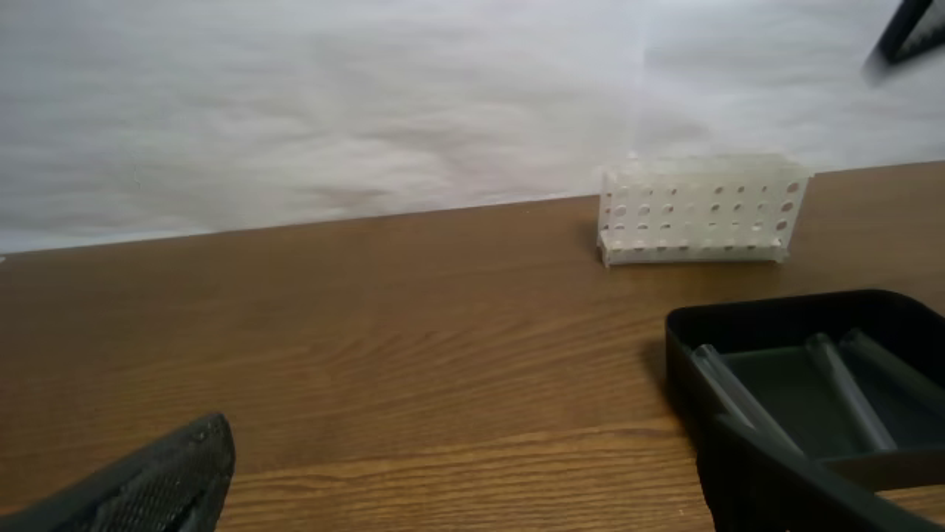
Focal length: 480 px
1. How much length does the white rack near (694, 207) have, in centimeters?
I'd say 18.8 cm.
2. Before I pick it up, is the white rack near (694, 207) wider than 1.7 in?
Yes
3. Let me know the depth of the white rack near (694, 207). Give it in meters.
I'd say 0.463 m.
